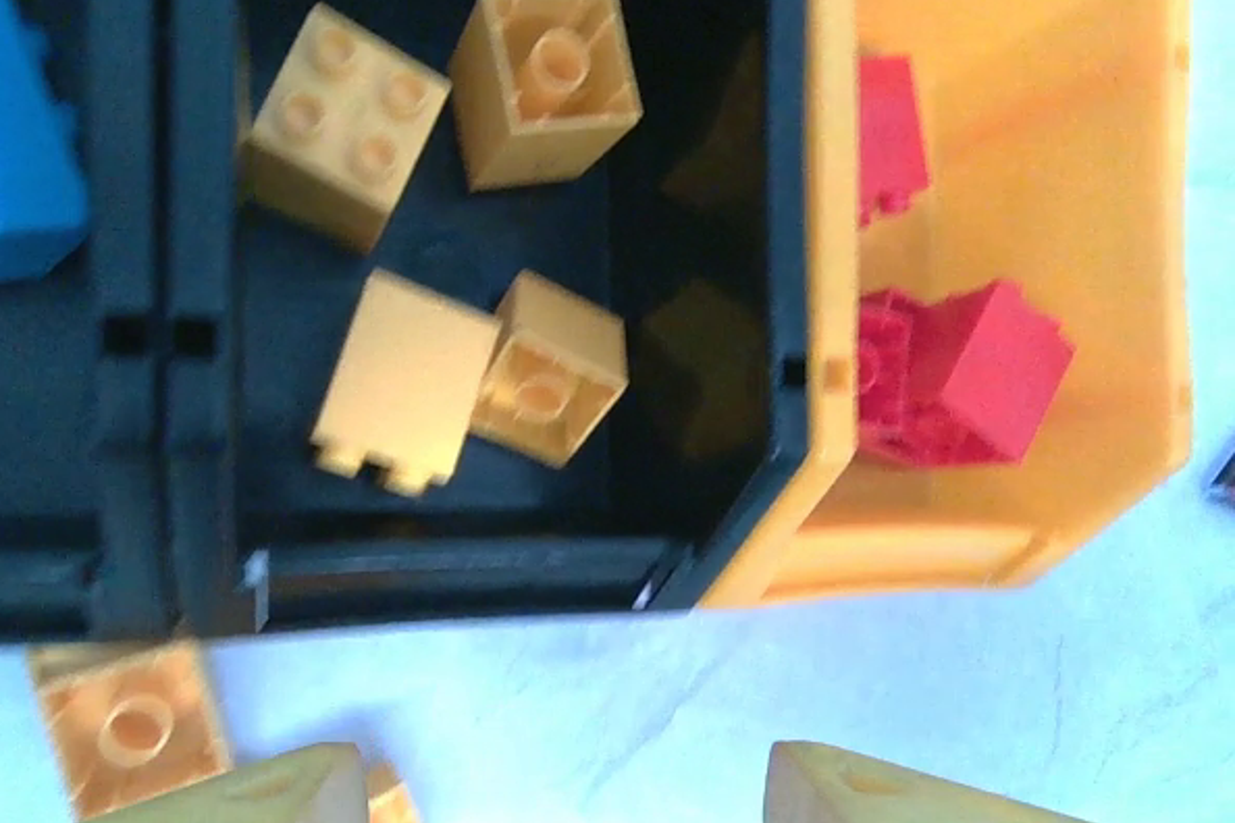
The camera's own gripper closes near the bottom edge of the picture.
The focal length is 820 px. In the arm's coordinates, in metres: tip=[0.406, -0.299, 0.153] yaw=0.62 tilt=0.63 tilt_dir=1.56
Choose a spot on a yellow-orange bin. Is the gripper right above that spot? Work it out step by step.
Yellow-orange bin: pixel (1069, 476)
Going straight down, the gripper lands at: (366, 633)
Gap right in the picture ~ 0.187 m
Gap up in the picture ~ 0.038 m
Picture right, in the arm's axes = (cos(yaw), sin(yaw)) = (cos(0.62), sin(0.62)) = (0.814, 0.581)
Picture up, in the arm's axes = (-sin(yaw), cos(yaw)) = (-0.581, 0.814)
Move = gap right * picture right + gap up * picture up = 0.187 * (0.814, 0.581) + 0.038 * (-0.581, 0.814) = (0.130, 0.140) m
New position = tip + move = (0.406, -0.299) + (0.130, 0.140) = (0.536, -0.159) m
Length of the move = sqrt(0.130**2 + 0.140**2) = 0.191 m
Lined up (within 0.02 m)? 0.191 >= 0.02, so no
